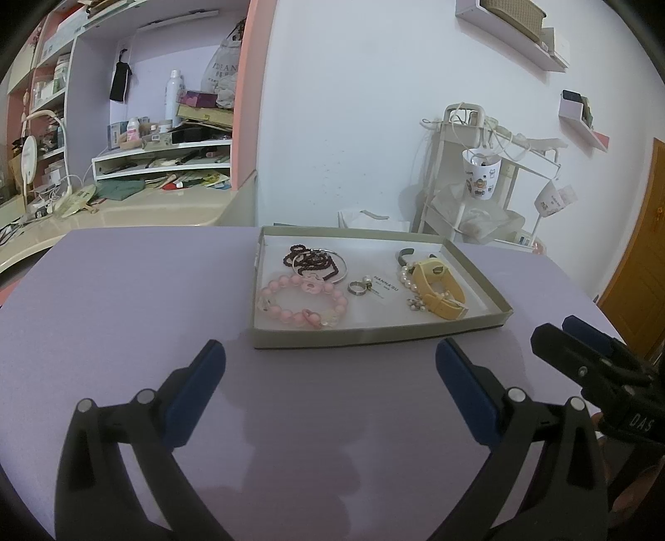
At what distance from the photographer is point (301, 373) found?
193 millimetres

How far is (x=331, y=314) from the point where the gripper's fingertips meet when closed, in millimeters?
116

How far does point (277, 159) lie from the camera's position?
756mm

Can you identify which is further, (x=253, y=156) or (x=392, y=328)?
(x=253, y=156)

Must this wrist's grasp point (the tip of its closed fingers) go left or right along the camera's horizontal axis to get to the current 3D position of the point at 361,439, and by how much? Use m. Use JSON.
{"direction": "right", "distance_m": 0.022}

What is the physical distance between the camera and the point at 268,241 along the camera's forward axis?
0.348 meters

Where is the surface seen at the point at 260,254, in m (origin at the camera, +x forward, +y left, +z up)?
(0.301, 0.086, 0.022)

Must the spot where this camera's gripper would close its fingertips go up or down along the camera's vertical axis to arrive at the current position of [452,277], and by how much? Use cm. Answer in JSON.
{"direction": "up", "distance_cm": 2.8}

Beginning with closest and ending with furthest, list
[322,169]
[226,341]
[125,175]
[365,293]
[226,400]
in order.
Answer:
[226,400] < [226,341] < [365,293] < [125,175] < [322,169]

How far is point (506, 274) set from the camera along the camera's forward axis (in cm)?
39.1

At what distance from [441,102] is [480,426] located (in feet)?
3.044

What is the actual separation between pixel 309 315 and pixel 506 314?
0.232 meters

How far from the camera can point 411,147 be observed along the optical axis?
2.504 ft

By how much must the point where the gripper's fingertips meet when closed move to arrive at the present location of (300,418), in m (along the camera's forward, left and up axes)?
(0.030, 0.022, -0.070)

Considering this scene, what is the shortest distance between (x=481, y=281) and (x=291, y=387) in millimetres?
286

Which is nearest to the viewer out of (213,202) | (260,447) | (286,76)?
(260,447)

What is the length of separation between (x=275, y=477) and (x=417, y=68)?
977mm

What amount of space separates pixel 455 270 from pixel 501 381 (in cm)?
20.3

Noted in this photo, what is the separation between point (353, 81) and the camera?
62.7cm

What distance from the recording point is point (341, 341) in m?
0.215

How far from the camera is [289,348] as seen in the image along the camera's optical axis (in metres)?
0.213

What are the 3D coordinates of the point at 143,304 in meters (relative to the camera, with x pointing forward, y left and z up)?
(0.219, 0.202, -0.035)

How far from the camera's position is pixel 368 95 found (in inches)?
25.77

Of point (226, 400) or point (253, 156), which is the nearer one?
point (226, 400)

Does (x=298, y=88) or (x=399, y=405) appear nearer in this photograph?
(x=399, y=405)

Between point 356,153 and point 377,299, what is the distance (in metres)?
0.639

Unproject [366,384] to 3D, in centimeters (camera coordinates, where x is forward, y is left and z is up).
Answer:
(19.3, -2.8, -9.2)
